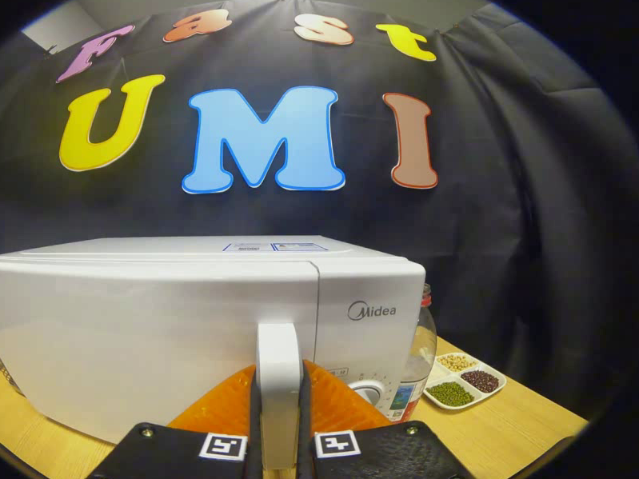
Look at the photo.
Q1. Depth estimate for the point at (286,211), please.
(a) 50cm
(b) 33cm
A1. a

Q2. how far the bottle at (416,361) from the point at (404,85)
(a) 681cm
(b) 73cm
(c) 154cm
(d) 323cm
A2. b

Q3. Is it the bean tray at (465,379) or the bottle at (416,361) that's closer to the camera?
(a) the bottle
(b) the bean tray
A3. a

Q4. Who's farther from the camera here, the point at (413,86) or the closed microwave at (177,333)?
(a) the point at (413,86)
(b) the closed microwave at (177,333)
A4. a

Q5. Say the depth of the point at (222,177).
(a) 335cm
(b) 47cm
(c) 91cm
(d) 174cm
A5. b

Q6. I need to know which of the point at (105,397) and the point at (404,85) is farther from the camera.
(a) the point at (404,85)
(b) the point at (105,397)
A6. a

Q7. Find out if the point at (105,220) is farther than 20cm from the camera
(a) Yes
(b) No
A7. a

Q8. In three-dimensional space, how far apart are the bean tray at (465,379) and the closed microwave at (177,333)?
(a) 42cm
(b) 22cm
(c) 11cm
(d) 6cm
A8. a

